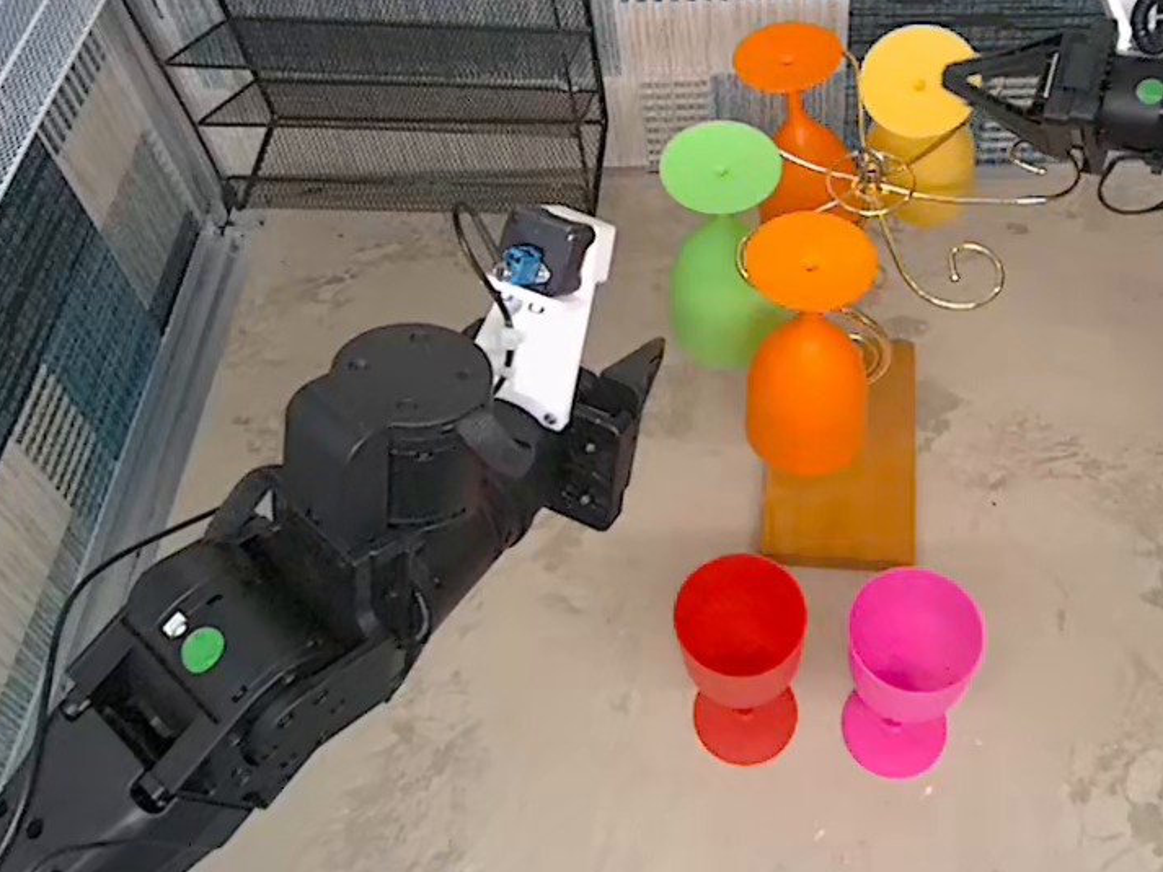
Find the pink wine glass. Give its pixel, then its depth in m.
(919, 638), 0.813 m
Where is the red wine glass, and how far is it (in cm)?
(736, 613), 77.7 cm
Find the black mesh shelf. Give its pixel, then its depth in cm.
(349, 0), 110.8 cm
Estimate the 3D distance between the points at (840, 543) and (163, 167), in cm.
74.5
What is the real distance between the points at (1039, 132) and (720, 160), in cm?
19.4
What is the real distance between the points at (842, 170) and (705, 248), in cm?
10.4
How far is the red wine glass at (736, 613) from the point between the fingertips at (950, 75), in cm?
36.3
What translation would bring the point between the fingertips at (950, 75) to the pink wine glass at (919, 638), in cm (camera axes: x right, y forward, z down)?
-1.4, 3.9, 36.2
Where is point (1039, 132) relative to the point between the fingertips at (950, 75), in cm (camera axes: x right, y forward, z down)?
4.6, -4.6, 4.2
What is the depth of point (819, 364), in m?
0.759
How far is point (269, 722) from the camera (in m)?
0.416
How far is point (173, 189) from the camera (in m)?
1.208
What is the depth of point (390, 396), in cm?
43.1
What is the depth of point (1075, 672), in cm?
91.6
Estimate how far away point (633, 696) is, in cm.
90.1
